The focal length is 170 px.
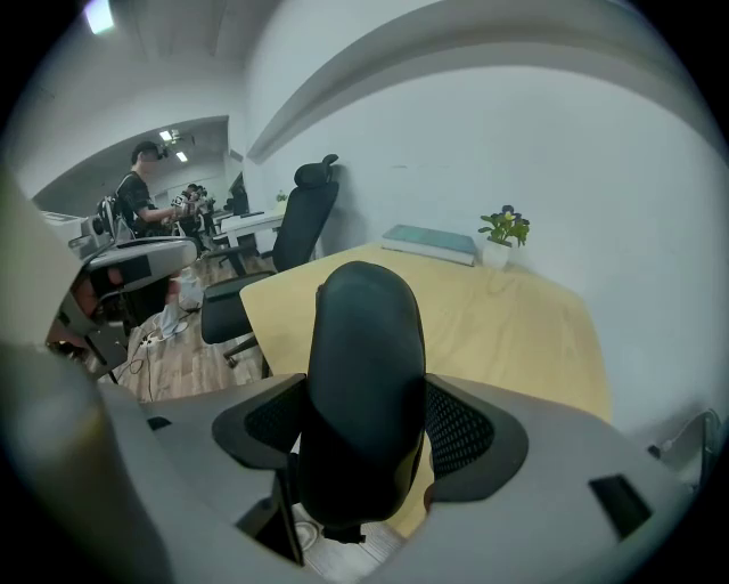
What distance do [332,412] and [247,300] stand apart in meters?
0.281

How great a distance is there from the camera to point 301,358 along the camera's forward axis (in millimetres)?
190

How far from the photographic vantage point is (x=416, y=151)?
0.499 metres

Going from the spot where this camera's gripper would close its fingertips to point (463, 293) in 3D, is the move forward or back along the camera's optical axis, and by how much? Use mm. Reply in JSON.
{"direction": "forward", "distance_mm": 185}

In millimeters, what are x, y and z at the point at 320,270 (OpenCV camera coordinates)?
(-95, -42, 369)

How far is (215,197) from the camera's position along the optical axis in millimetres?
3540

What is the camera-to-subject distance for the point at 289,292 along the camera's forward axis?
0.301m

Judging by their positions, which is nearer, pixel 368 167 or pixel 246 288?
pixel 246 288

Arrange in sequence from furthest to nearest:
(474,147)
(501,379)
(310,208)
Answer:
(310,208) > (474,147) > (501,379)

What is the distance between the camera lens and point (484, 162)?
0.366 meters

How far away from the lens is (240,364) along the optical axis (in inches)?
37.76

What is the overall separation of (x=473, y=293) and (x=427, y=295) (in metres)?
0.095

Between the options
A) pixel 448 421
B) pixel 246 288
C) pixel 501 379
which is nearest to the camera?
pixel 448 421

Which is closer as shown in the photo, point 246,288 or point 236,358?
point 246,288

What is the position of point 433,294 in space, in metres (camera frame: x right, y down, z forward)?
(0.122, 0.008, 0.290)

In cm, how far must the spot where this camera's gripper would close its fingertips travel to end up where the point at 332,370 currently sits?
1.7

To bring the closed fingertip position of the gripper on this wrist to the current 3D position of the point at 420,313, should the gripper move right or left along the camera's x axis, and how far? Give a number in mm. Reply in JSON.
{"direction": "right", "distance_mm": 93}

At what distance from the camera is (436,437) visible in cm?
7.9

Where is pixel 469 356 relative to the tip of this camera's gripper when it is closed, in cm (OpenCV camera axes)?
(13.8, 2.9, 7.8)

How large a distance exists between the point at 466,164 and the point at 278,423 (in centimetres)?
66.6

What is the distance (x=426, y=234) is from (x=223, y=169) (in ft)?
19.128

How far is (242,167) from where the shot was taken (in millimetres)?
1819

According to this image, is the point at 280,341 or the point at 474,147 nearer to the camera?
the point at 280,341

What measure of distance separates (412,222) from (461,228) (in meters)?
0.196

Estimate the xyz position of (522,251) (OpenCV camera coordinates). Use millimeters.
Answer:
(458, -112, 387)

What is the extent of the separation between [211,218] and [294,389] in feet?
15.081

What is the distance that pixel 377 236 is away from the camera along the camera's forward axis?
2.647ft
